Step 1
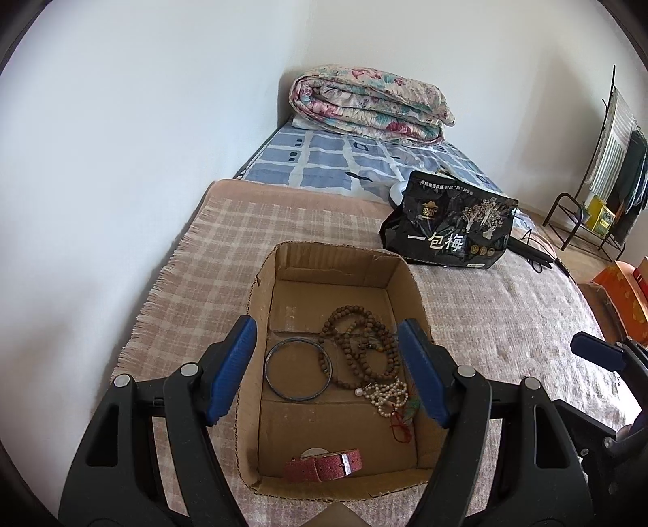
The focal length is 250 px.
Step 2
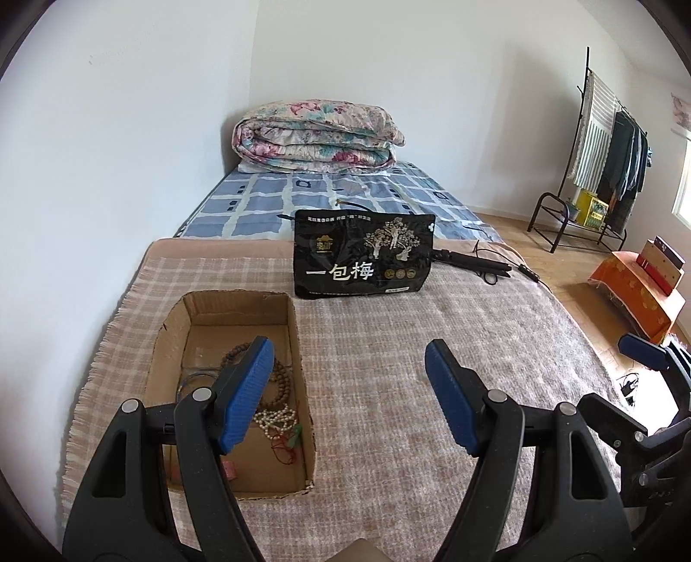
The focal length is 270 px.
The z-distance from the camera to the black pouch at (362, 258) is 432 millimetres.
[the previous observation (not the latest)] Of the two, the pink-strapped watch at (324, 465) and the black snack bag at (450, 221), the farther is the black snack bag.
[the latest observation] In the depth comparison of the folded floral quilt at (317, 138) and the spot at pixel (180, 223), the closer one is the spot at pixel (180, 223).
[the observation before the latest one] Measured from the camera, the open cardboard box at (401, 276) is 300 millimetres away.
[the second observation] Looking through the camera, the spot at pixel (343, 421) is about 277 millimetres away.
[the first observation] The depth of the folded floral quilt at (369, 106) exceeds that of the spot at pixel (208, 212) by 506 millimetres.
